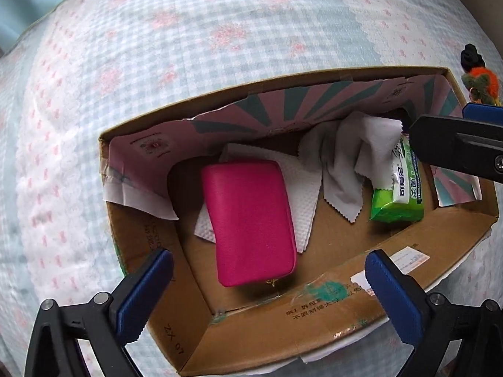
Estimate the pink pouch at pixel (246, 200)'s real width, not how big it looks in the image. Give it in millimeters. Around 62 millimeters, I'd say.
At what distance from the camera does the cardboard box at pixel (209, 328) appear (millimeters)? Approximately 163 millimeters.
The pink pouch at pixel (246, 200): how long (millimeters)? Estimated 95 millimeters.
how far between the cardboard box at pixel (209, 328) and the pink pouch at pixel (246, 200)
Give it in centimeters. Best guess: 11.7 centimeters.
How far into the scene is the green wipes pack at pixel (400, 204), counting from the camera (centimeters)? Estimated at 18.9 centimeters.
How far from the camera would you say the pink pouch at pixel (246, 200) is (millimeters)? Around 171 millimeters.
